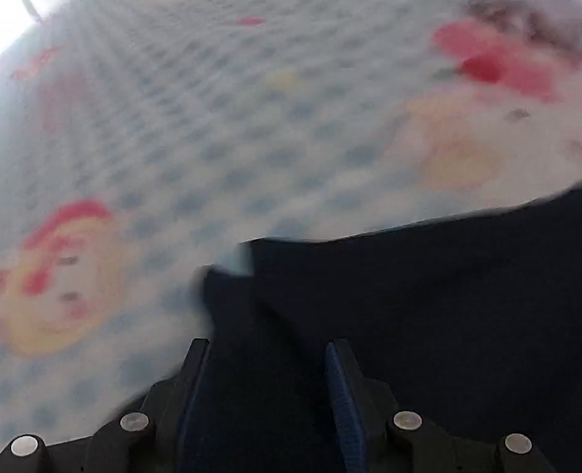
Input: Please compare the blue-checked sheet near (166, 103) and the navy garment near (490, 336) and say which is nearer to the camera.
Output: The navy garment
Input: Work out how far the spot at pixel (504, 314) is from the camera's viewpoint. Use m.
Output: 0.120 m
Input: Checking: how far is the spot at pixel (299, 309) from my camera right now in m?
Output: 0.138 m
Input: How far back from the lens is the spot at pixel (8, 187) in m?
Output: 0.284 m
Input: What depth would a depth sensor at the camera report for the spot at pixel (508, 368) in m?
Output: 0.107 m
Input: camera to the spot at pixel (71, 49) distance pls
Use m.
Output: 0.501 m
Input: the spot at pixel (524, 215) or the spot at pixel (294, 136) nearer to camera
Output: The spot at pixel (524, 215)
